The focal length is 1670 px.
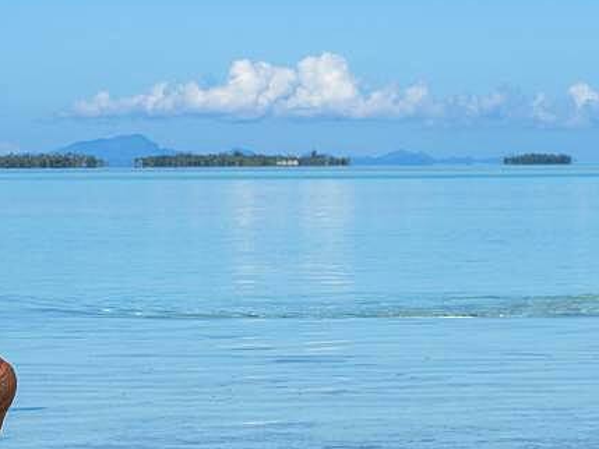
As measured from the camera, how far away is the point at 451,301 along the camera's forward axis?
2182cm

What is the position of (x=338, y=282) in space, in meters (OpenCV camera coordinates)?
(0.59, 0.88, 25.33)

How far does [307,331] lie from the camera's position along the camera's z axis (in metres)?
17.7

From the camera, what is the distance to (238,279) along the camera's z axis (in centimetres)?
2608

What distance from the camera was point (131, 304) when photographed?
842 inches

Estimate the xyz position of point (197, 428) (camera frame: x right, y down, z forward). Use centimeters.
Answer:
(-65, 131, 1065)

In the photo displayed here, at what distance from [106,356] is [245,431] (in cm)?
480

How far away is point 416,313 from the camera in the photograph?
19945 millimetres

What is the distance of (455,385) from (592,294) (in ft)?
34.6

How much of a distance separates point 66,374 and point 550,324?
21.8 feet

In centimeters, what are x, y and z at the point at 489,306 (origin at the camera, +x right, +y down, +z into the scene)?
(238, 102, 2099)

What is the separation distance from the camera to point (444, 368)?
13993mm

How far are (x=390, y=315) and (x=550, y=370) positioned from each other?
589cm

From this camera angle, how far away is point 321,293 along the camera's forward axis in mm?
23115

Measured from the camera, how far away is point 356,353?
1532 cm

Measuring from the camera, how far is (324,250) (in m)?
35.0

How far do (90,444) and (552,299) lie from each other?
42.7ft
